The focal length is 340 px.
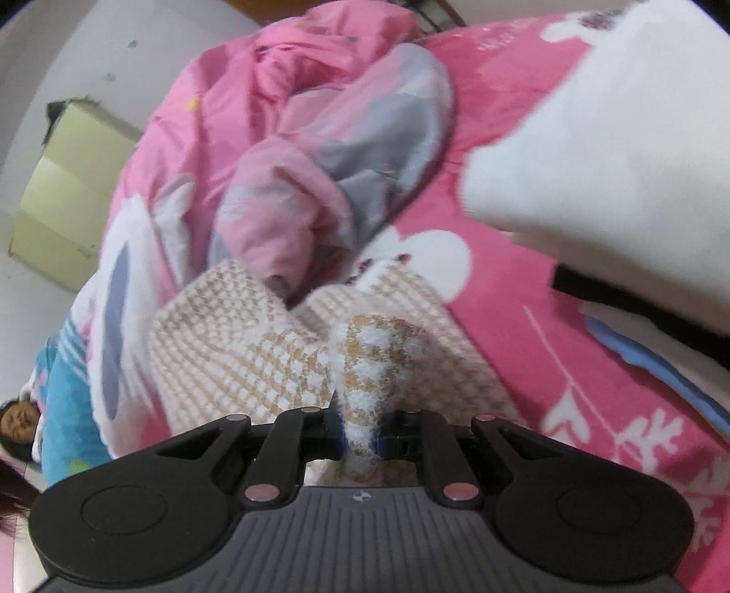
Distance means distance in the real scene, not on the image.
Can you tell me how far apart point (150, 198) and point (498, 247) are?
18.23 inches

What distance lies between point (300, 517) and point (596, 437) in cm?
16.7

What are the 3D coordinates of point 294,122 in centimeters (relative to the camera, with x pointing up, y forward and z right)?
(34.2, 53.5, -11.2)

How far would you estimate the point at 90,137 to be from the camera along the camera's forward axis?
1364mm

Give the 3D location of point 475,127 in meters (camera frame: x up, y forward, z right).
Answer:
(0.202, 0.316, 0.124)

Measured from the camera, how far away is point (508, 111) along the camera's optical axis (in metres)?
0.283

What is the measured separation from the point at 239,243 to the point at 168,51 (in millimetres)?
2487

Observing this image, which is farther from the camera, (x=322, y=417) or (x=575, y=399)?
(x=575, y=399)

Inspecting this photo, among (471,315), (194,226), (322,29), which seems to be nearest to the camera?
(471,315)

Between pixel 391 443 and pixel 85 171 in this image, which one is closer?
pixel 391 443

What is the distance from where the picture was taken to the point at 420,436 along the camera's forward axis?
8.6 centimetres

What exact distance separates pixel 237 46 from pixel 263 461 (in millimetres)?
839

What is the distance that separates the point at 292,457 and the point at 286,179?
0.351m

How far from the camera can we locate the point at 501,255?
24.1 cm

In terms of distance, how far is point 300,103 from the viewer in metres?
0.548

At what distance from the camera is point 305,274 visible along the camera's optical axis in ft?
1.366

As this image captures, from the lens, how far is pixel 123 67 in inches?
58.89

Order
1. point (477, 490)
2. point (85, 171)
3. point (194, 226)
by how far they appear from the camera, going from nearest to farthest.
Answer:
point (477, 490)
point (194, 226)
point (85, 171)

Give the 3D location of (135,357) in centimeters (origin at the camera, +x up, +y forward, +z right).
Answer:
(-5.7, 41.3, -31.3)

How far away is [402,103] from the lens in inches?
14.72

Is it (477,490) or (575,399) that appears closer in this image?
(477,490)

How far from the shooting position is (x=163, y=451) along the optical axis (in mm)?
71

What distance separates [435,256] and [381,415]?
0.215 m
